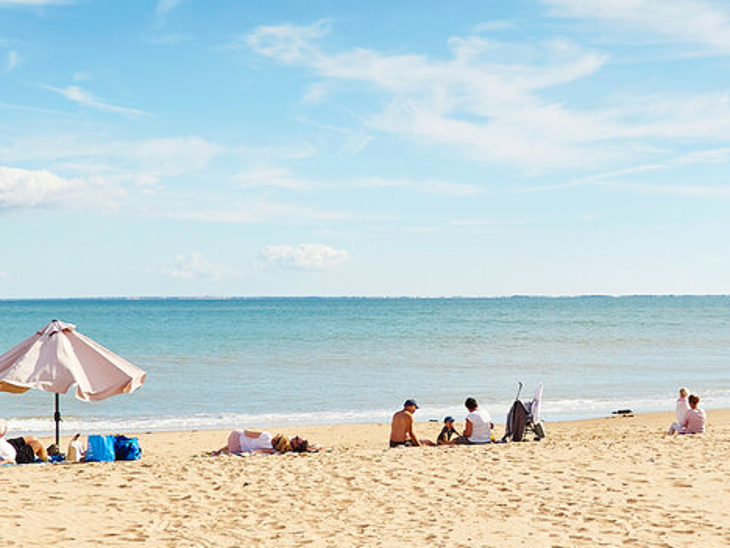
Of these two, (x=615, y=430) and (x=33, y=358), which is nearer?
(x=33, y=358)

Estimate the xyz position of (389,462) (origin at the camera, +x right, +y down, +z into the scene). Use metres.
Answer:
(0.40, 2.90, 15.36)

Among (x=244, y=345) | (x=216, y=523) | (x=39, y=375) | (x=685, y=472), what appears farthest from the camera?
(x=244, y=345)

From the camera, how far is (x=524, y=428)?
18472 millimetres

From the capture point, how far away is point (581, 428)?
23.8 m

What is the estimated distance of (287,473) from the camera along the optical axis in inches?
573

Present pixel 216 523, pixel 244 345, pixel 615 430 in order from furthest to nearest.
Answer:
pixel 244 345 → pixel 615 430 → pixel 216 523

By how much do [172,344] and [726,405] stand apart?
138 ft

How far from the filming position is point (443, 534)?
34.0 ft

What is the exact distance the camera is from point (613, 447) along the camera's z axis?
53.7 ft

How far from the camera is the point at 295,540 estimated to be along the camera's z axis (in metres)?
10.4

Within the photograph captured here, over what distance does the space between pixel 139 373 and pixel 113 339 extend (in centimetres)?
5968

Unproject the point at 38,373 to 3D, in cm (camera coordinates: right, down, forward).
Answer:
(-525, 159, 1637)

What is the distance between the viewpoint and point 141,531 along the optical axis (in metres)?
11.0

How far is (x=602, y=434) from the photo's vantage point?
21109mm

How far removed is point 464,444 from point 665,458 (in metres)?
4.06

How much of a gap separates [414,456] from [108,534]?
6212mm

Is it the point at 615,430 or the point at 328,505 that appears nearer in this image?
the point at 328,505

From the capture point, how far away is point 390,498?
488 inches

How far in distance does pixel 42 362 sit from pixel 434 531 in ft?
28.0

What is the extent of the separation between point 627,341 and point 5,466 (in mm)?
50584

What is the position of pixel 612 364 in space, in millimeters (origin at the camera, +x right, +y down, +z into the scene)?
(11473, 4185, 44850)

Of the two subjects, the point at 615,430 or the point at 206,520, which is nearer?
the point at 206,520
